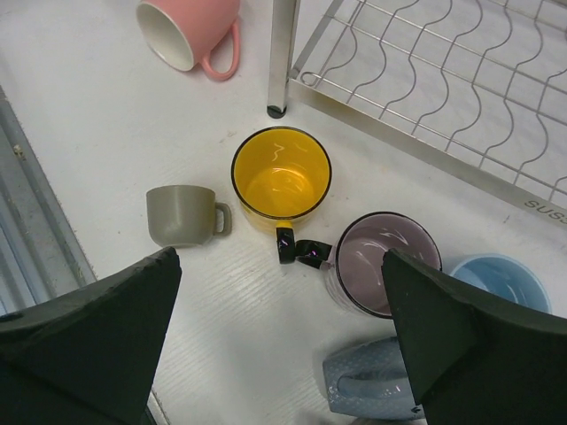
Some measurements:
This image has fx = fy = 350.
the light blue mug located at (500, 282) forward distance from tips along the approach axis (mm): 64
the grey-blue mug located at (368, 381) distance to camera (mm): 272
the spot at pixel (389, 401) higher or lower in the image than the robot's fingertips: lower
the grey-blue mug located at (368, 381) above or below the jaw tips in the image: below
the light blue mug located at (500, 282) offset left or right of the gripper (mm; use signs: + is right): 191
